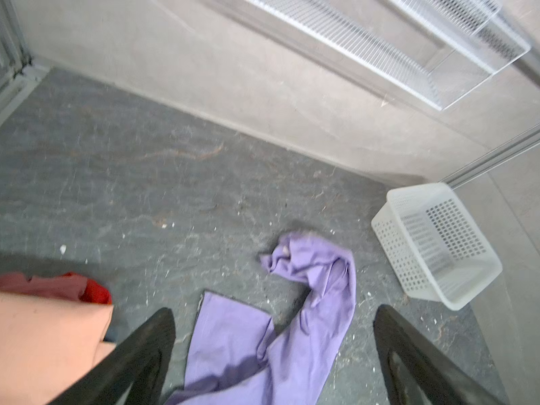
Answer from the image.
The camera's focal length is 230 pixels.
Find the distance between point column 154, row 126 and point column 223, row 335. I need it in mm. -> 397
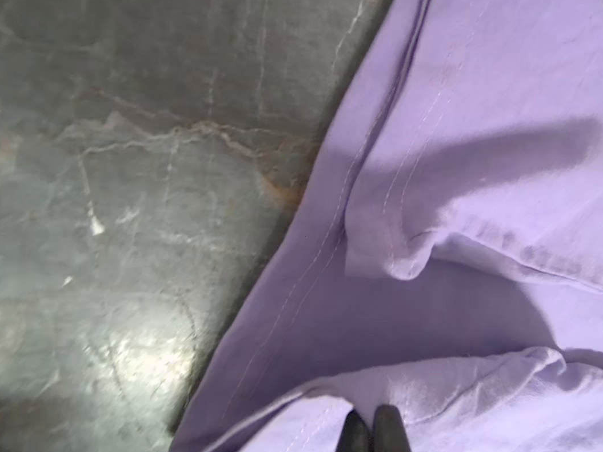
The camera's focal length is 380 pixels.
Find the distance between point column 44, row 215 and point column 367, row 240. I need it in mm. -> 91
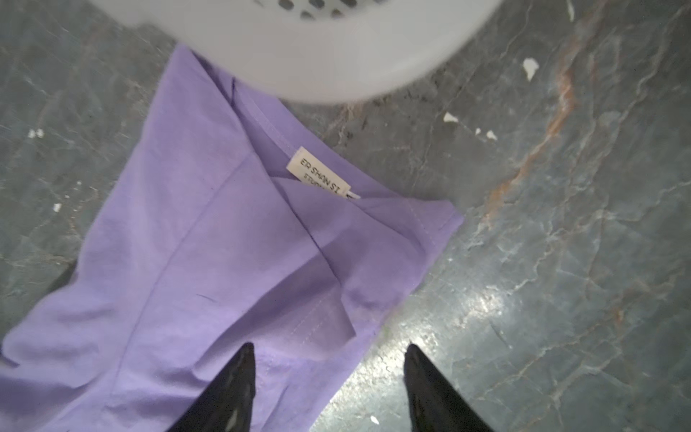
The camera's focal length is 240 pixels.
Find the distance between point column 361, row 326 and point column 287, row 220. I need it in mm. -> 78
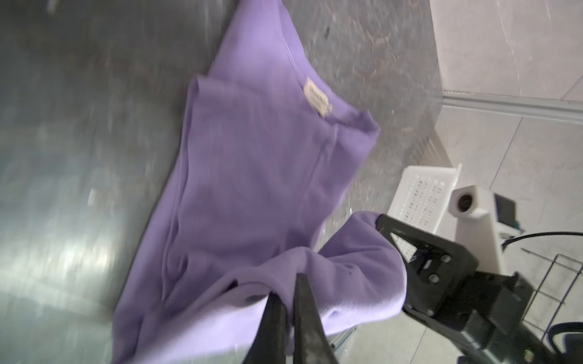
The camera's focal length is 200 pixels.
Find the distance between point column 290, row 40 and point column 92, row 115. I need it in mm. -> 125
